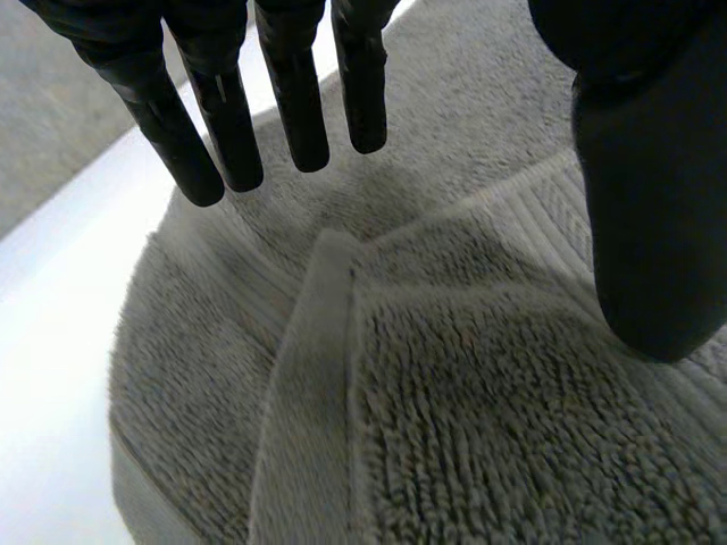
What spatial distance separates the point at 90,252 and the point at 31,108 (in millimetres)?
213

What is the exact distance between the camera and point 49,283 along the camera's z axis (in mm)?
342

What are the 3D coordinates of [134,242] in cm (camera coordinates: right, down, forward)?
(-16.3, -2.4, 31.4)

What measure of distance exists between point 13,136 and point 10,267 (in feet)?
0.452

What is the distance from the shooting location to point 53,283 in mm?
337

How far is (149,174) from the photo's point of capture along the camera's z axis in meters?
0.392

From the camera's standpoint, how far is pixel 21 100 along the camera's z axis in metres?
0.431

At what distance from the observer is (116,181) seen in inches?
16.43

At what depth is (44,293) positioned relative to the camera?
0.334 metres

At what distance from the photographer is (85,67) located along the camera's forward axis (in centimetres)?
44.9

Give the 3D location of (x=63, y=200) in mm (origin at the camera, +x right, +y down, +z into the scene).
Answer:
(-308, -78, 451)

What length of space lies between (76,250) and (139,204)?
63 mm

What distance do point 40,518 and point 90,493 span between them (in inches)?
1.10

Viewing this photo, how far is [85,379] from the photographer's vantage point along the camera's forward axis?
9.45 inches

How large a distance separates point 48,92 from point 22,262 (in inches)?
6.95

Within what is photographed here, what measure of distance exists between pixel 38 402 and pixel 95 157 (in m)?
0.330

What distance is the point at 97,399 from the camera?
0.737 feet

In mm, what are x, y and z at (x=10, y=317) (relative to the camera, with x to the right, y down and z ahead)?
(-271, 31, 338)
